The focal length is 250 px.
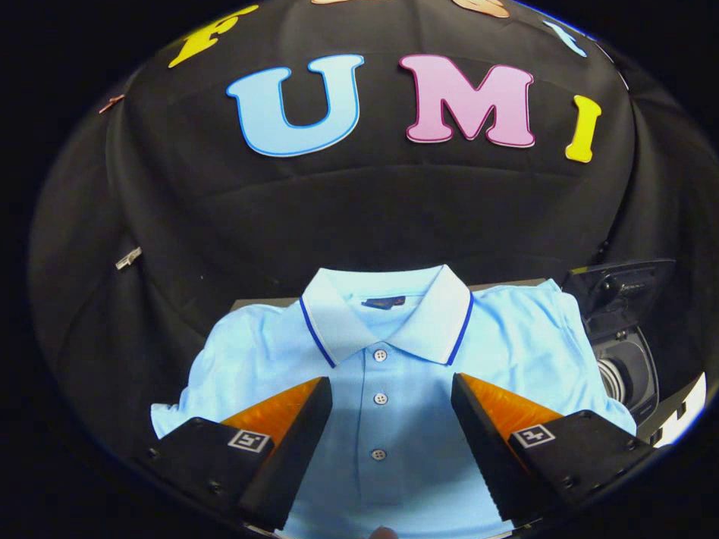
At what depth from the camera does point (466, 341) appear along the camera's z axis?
6.87 inches

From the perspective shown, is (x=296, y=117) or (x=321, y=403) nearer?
(x=321, y=403)

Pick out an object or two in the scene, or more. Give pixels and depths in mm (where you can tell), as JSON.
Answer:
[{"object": "light blue polo shirt", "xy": [385, 360], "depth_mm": 170}, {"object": "washing machine", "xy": [620, 337]}]

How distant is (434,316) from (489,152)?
23.24 inches

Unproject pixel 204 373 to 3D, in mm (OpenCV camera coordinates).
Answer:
(-146, 105, 176)

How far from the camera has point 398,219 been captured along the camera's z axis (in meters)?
0.66

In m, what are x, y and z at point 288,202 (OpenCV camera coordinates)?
(-0.190, -0.203, 0.618)

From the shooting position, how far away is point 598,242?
2.209 feet

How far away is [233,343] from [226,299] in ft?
2.45

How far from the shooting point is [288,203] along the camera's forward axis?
0.62m

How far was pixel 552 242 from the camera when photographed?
688mm

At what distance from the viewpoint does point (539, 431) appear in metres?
0.05

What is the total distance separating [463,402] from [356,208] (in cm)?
59.5

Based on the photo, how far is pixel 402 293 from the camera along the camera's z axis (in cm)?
23.9

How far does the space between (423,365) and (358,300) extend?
3.84 inches

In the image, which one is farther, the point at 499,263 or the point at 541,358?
the point at 499,263

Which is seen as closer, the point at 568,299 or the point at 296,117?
the point at 568,299

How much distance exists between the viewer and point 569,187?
55.3 cm
